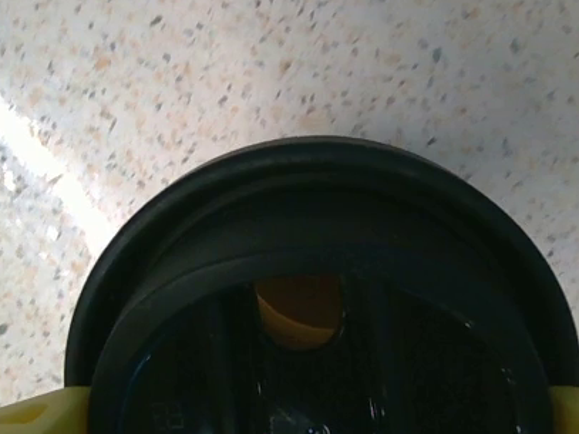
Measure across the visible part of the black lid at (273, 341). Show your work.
Physical size ~ 8.4 cm
Edges: (70, 341), (575, 341)
Size in the image = 575 - 70 = 505 px
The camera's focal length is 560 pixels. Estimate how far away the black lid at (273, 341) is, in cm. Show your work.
Distance from the camera = focal length * physical size / size in the image = 560 * 8.4 / 505 = 9.3 cm
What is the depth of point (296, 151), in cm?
8.7
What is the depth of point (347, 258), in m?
0.072
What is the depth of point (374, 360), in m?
0.081
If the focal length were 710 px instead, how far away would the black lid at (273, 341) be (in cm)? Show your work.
Distance from the camera = focal length * physical size / size in the image = 710 * 8.4 / 505 = 11.8 cm
